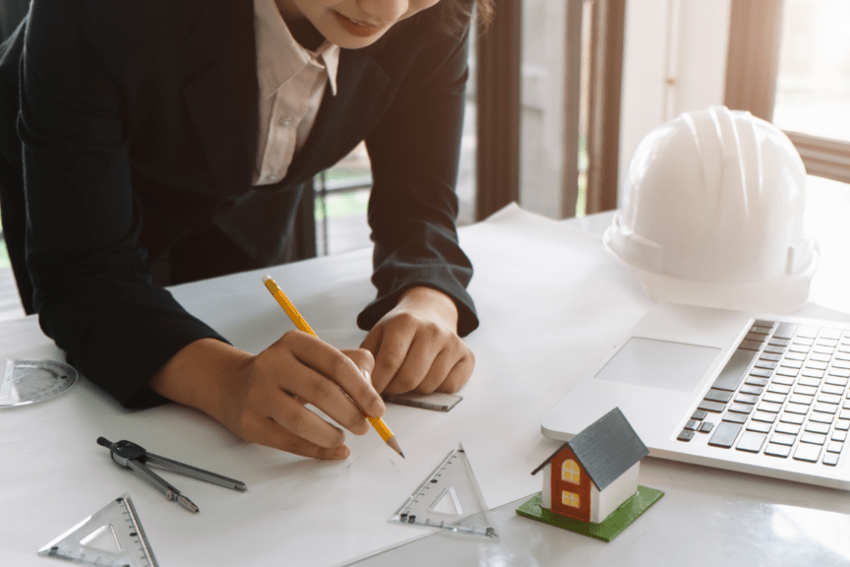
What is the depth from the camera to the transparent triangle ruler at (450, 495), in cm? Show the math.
Edge pixels: (390, 519), (489, 519)
Physical span parallel to the image plane ≈ 7.0 cm
Span in pixels = 489 - 390 = 99 px
Focal length ≈ 820 px
Depth = focal length * physical span / span in pixels = 820 * 7.0 / 99 = 58.0 cm
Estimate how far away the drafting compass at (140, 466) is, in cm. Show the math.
Edge pixels: (97, 439), (243, 491)
Physical span parallel to the image plane ≈ 11.9 cm
Span in pixels = sqrt((243 - 97)^2 + (491 - 439)^2) = 155 px
Depth = focal length * physical span / span in pixels = 820 * 11.9 / 155 = 63.0 cm
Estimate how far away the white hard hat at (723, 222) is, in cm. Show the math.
Edge pixels: (602, 241), (812, 242)
Physical span parallel to the image plane ≈ 25.4 cm
Span in pixels = sqrt((812 - 602)^2 + (242 - 241)^2) = 210 px
Depth = focal length * physical span / span in pixels = 820 * 25.4 / 210 = 99.2 cm
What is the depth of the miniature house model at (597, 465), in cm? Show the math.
Edge pixels: (543, 507), (637, 435)
Physical span parallel to the image plane ≈ 8.0 cm
Span in pixels = sqrt((637 - 543)^2 + (507 - 435)^2) = 118 px
Depth = focal length * physical span / span in pixels = 820 * 8.0 / 118 = 55.6 cm
